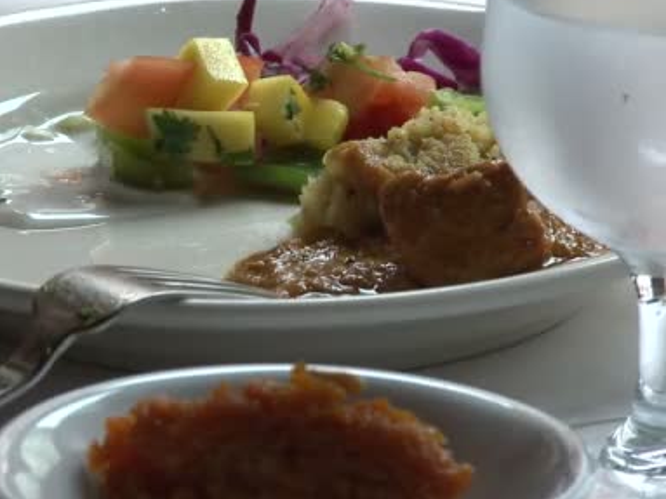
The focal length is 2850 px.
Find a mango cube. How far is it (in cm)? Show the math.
Position in the image: (279, 110)
Endpoints: (265, 79), (294, 143)
Span in pixels = √((294 − 265)² + (143 − 79)²) = 70 px
True span ≈ 2.4 cm
Depth = focal length × true span ÷ span in pixels = 2850 × 2.4 ÷ 70 = 97.7 cm
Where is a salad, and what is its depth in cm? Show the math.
Position in the image: (270, 103)
Endpoints: (99, 134), (479, 61)
Span in pixels = √((479 − 99)² + (134 − 61)²) = 387 px
True span ≈ 13.0 cm
Depth = focal length × true span ÷ span in pixels = 2850 × 13.0 ÷ 387 = 95.7 cm
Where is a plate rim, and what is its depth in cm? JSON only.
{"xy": [11, 289], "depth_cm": 73.7}
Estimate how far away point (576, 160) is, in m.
0.666
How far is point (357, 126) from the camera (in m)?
0.971
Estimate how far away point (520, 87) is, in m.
0.671
